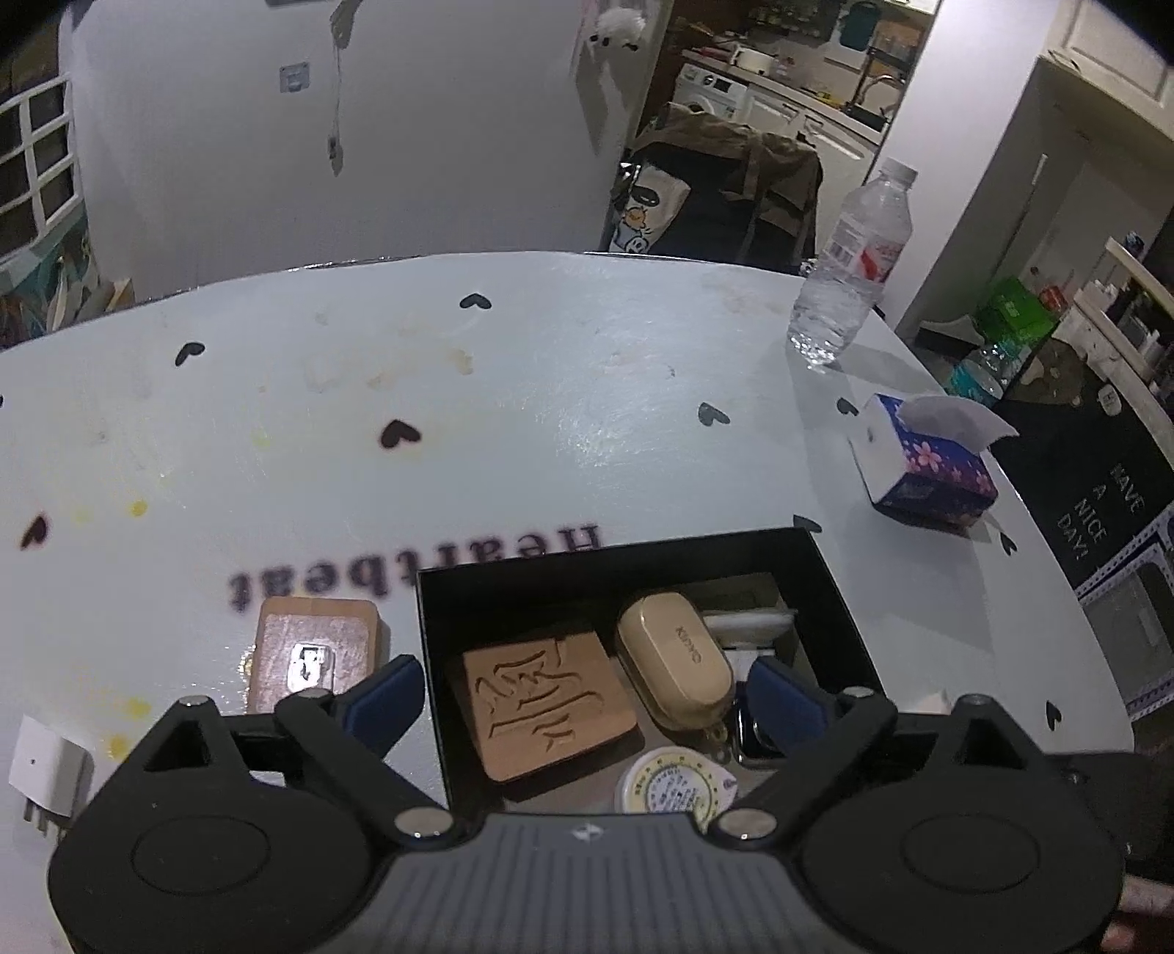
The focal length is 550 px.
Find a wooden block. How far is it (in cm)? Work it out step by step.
Location: (544, 700)
Edge pixels: (522, 642), (566, 758)
Span in pixels = √((566 - 522)² + (758 - 642)²) = 124 px
Actual span ≈ 5.8 cm
Depth = focal length · actual span / span in pixels = 550 · 5.8 / 124 = 25.7 cm
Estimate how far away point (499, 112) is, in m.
0.798
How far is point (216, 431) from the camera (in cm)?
31.4
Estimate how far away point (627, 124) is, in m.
0.886
